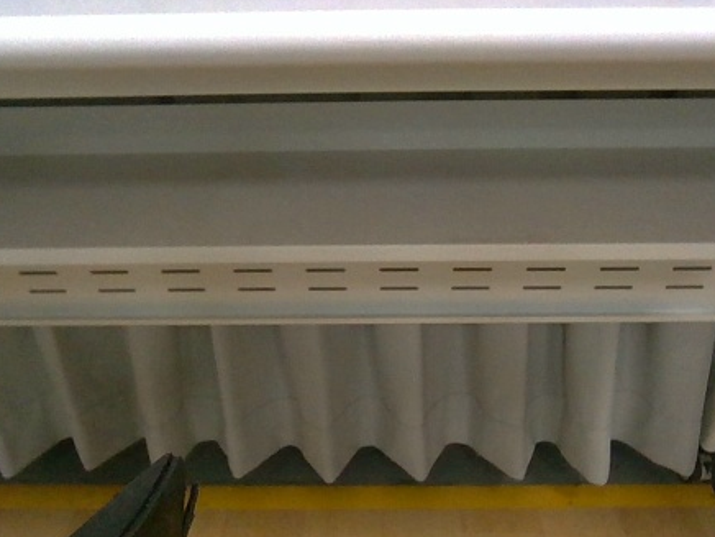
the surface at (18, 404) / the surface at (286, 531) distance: 471 millimeters.
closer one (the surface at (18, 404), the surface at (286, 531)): The surface at (286, 531).
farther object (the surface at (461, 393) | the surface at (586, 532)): The surface at (461, 393).
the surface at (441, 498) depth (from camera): 881 millimeters.
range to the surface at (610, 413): 929 millimeters.
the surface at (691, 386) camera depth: 890 millimeters.
